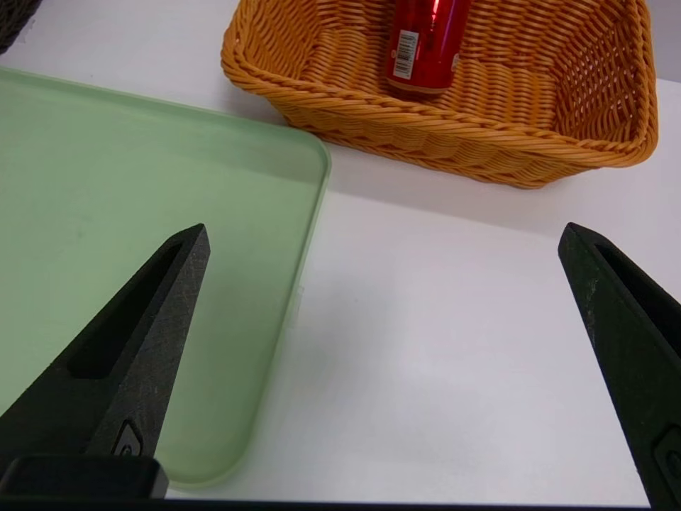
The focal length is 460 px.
How far back from the lens is the surface at x=510, y=215 in centimetres? Answer: 36.8
What depth does the camera see the surface at x=390, y=83 at in centimetres? Answer: 38.0
Depth of the surface at x=532, y=252 from the viewer in centimetres? Answer: 35.4
What's the distance to the surface at x=264, y=341 from the camera position in centimetres? Answer: 31.1
Measure how far the surface at x=510, y=215 and the surface at x=438, y=189 are from each other. In centimetres, please. Answer: 6.1
